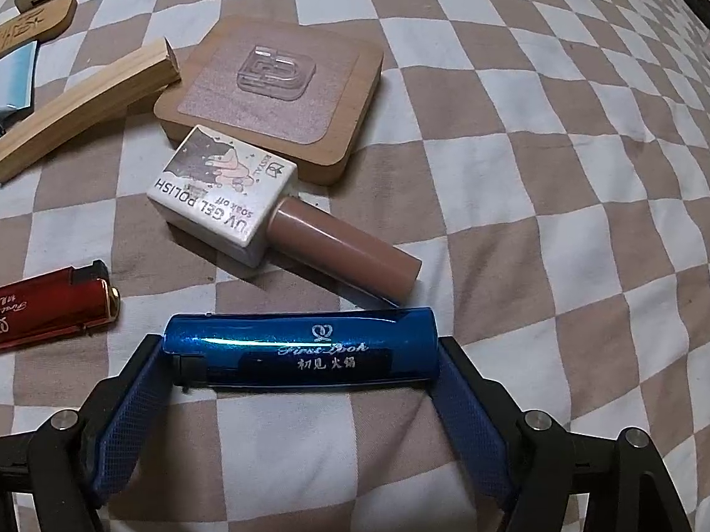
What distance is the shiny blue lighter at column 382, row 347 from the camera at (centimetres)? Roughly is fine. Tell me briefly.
Maybe 10 cm.

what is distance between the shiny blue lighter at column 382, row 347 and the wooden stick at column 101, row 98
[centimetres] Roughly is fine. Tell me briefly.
I'd say 13 cm.

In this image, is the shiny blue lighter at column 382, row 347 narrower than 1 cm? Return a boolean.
False

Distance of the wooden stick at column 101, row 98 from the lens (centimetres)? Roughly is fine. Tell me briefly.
The wooden stick at column 101, row 98 sits about 13 cm away.

